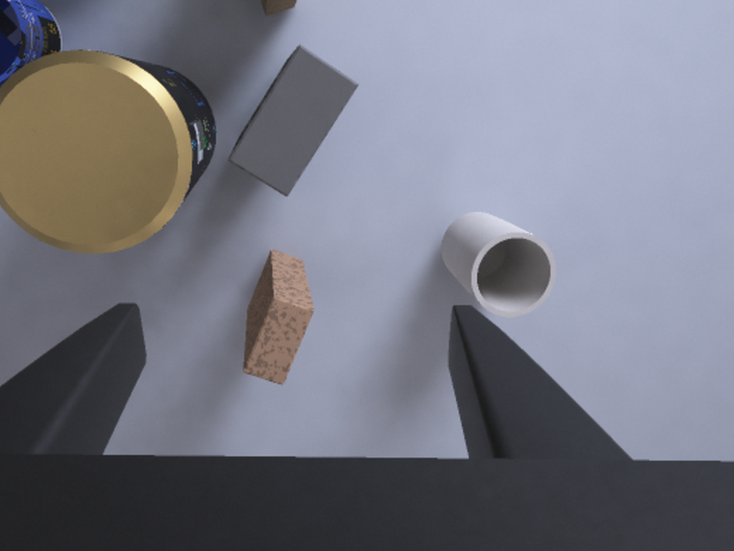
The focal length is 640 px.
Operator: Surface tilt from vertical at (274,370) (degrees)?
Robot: 90°
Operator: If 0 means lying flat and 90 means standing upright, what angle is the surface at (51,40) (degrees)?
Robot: 89°
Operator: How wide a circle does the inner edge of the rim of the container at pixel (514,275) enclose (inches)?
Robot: 1.4 in
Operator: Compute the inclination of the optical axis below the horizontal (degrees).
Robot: 71°
